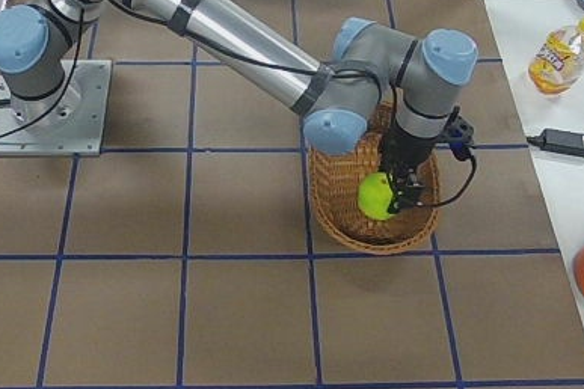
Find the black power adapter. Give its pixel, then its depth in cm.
(563, 142), 125.6 cm
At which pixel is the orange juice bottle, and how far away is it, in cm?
(563, 59), 126.0 cm
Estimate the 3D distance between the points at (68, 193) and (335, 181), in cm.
54.3
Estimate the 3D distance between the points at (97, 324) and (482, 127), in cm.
88.5
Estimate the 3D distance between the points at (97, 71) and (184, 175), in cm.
34.4
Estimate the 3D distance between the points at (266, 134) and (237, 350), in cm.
45.9
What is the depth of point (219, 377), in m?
0.956
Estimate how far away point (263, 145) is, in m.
1.190
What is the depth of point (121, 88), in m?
1.267
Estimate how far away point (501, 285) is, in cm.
103.0
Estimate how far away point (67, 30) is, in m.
1.085
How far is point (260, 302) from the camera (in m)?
1.023
